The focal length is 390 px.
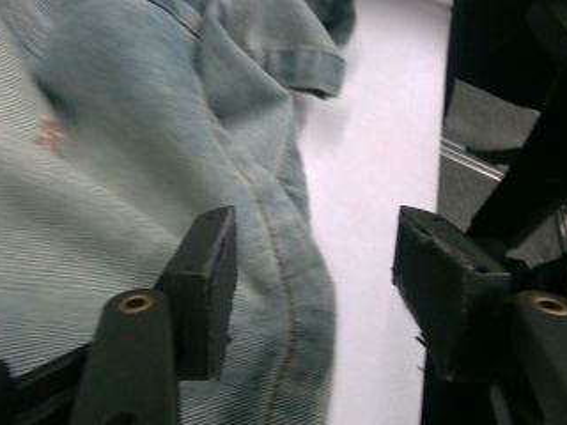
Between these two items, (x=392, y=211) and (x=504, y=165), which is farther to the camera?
(x=504, y=165)

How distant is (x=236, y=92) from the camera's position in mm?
187

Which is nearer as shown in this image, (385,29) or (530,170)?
(385,29)

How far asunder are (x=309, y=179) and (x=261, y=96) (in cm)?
4.7

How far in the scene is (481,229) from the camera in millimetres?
441

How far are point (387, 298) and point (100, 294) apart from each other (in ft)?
0.370

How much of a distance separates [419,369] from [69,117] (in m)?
0.173

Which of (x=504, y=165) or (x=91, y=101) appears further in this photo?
(x=504, y=165)

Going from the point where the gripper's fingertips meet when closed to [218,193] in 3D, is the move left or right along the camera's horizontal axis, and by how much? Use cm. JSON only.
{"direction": "left", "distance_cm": 3.3}

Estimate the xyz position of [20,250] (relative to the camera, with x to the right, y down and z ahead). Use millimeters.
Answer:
(-71, 10, 103)

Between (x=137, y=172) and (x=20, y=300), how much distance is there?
0.064 metres

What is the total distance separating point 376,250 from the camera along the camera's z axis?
178 millimetres

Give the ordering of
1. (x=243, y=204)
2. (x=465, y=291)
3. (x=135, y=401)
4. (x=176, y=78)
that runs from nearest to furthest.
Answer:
(x=135, y=401)
(x=465, y=291)
(x=243, y=204)
(x=176, y=78)

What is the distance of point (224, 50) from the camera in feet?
0.618

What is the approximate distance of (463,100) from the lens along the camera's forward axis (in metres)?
1.383

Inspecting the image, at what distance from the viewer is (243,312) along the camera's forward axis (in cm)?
12.0

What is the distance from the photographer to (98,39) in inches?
6.13

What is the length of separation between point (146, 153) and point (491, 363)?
129mm

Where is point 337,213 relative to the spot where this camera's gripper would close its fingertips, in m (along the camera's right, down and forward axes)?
(0.016, -0.007, 0.070)

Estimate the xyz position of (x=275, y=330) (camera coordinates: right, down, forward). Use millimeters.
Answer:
(-2, 35, 115)

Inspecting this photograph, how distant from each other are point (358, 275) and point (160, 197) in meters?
0.089

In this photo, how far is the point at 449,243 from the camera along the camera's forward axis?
3.18 inches

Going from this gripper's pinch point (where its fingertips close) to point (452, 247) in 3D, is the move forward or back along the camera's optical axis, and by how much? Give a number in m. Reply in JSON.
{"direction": "back", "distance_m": 0.035}

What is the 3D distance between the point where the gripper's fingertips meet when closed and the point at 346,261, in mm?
61

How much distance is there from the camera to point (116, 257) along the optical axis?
11.6 centimetres

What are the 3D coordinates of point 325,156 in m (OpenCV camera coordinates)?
(0.022, -0.029, 0.201)

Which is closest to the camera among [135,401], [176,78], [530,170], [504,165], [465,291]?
[135,401]
